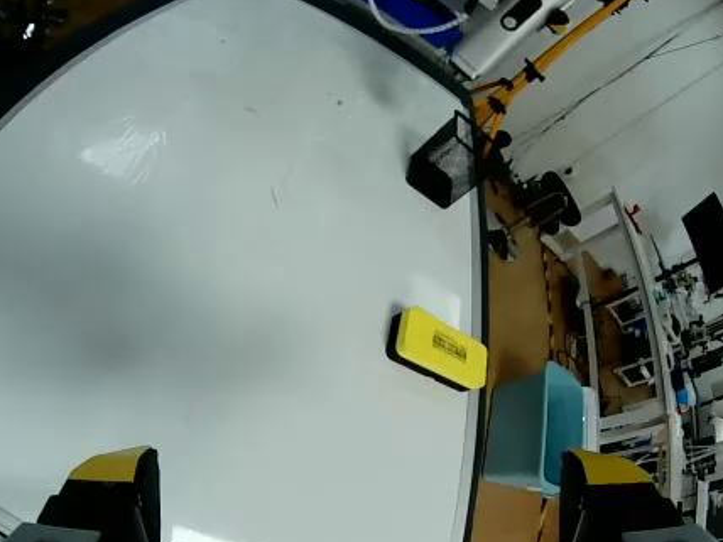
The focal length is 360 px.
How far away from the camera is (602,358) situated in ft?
8.088

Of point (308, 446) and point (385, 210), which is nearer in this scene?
point (308, 446)

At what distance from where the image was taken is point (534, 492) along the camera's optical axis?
4.580 feet

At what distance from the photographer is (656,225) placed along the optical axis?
8.744ft

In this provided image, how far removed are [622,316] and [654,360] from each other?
2317mm

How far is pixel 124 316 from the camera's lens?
0.689 feet

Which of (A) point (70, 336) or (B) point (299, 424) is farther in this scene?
(B) point (299, 424)

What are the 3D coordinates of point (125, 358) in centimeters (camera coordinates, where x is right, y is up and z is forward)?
(-16.1, -5.6, 19.9)

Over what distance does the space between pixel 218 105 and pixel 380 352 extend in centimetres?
31.3

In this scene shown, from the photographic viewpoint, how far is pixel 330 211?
35.7 centimetres

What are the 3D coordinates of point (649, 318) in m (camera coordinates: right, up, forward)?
(1.540, -0.212, 1.434)

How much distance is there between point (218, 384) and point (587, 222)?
349.3 centimetres

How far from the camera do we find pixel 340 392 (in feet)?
0.904

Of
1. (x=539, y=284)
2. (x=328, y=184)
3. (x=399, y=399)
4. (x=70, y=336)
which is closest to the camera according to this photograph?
(x=70, y=336)

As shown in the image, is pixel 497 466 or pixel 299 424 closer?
pixel 299 424

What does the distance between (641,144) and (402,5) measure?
2.209 metres

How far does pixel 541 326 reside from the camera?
79.52 inches

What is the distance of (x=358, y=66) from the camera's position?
0.546 m

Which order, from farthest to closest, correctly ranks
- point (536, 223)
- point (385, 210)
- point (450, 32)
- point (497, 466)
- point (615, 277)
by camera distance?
point (615, 277) > point (536, 223) > point (450, 32) > point (497, 466) > point (385, 210)

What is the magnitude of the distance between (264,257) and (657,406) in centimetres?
192.5

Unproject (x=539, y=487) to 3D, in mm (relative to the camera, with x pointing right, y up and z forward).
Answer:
(678, -796, 1035)

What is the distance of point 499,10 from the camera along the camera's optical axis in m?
0.293

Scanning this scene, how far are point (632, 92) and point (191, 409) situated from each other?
3069 millimetres
